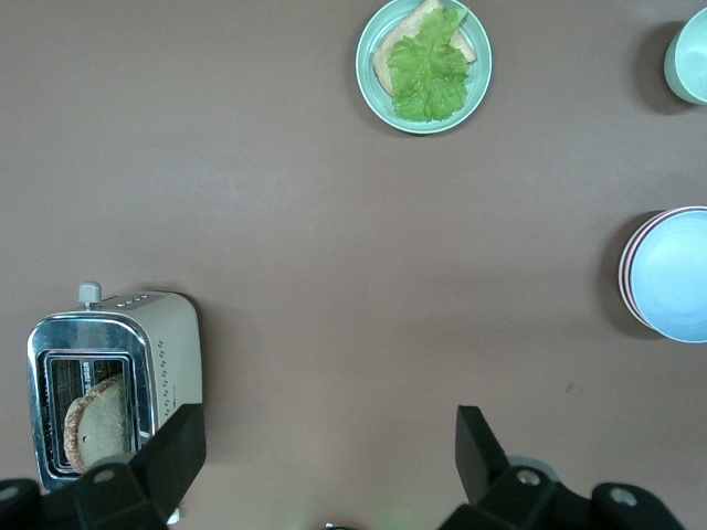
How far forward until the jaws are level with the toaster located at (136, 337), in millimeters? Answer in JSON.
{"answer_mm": 349}
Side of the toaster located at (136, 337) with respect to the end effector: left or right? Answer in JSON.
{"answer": "left"}
